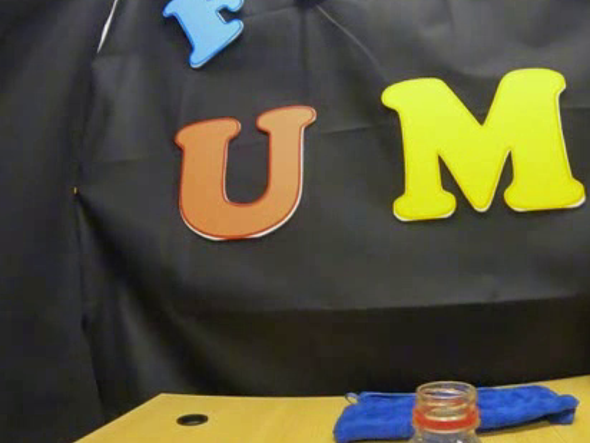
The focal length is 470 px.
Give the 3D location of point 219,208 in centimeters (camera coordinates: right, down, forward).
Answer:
(-14.5, -3.0, 87.1)

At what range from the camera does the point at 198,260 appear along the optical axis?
863mm

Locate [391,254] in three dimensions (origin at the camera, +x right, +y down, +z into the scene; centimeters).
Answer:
(16.3, 6.2, 75.9)

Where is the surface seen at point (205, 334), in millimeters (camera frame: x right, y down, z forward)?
(-176, 241, 843)

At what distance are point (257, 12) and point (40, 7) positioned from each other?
0.580m

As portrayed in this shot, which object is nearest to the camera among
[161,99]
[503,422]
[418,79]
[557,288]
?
[503,422]

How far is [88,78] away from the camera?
3.431 ft

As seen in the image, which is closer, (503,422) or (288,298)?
(503,422)

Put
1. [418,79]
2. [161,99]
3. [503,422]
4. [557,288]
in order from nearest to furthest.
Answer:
[503,422], [557,288], [418,79], [161,99]

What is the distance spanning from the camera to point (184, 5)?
1.071 m

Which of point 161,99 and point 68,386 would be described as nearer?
point 68,386

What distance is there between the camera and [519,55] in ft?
2.500

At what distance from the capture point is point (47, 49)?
0.953 meters

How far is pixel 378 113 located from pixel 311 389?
582mm

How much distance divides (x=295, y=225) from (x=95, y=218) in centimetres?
46.3

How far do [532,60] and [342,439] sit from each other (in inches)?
32.24

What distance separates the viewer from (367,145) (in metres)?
0.807

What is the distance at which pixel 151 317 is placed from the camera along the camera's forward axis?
89.2 centimetres

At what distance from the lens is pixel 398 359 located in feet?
2.405

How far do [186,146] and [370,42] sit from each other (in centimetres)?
43.9

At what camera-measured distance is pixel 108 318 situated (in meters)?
0.910

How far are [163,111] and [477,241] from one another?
72.9cm

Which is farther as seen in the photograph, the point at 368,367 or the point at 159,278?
the point at 159,278
